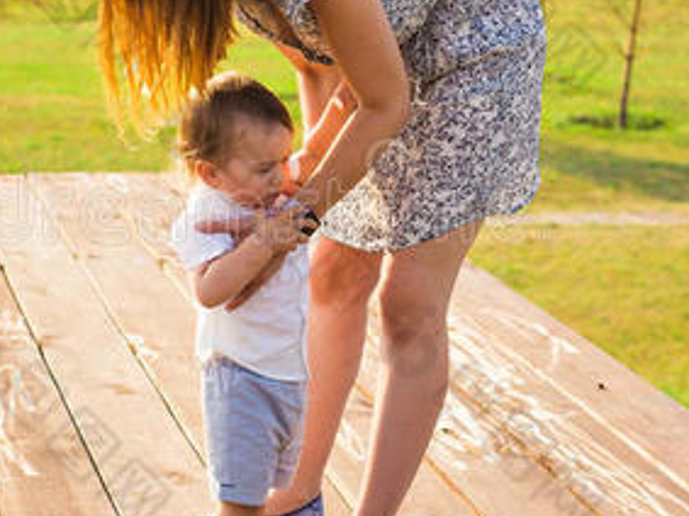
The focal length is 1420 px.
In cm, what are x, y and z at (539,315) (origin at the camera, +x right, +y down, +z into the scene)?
(51, 15, 379)

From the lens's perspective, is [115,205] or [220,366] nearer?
[220,366]

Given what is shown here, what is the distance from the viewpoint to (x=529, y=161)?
245 cm

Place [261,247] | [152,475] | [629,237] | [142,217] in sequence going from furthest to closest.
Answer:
1. [629,237]
2. [142,217]
3. [152,475]
4. [261,247]

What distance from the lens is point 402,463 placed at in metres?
2.36

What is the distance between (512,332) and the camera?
3.66m

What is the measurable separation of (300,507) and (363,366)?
2.72 ft

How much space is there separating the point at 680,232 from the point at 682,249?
1.21 feet

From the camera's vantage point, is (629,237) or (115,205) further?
(629,237)

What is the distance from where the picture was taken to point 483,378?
3339 mm

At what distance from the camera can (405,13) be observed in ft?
7.48

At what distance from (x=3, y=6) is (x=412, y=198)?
44.6 ft

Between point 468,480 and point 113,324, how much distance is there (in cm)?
116

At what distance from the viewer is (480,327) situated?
3.69 meters

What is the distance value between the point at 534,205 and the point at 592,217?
1.18ft

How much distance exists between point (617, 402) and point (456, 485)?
1.89ft

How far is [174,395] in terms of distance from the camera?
3.16m

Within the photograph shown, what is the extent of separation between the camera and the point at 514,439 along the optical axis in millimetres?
3009

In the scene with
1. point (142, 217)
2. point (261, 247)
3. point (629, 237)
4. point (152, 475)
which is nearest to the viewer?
point (261, 247)

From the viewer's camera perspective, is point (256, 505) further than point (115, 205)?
No

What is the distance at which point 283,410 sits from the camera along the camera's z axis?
2.30 meters

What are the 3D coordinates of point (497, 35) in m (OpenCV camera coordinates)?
(0.25, -0.36, 2.30)

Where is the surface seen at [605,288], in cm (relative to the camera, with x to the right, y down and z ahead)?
(127, 15, 702)
